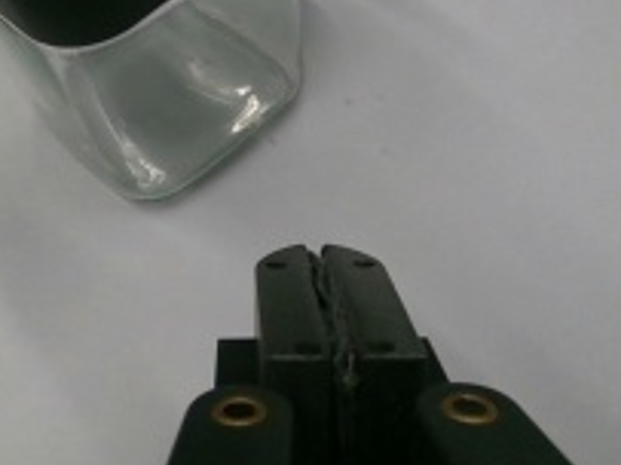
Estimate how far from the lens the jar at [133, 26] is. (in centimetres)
approx. 13.6 cm
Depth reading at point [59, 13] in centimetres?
approx. 12.6 cm
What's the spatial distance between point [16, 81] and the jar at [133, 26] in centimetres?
approx. 10.7 cm
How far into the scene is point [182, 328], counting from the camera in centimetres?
approx. 17.5 cm
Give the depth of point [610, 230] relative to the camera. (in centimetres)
approx. 18.5 cm
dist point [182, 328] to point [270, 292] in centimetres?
approx. 8.9 cm
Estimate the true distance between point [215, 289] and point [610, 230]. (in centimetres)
approx. 10.7 cm
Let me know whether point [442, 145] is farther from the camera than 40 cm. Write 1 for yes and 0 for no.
0
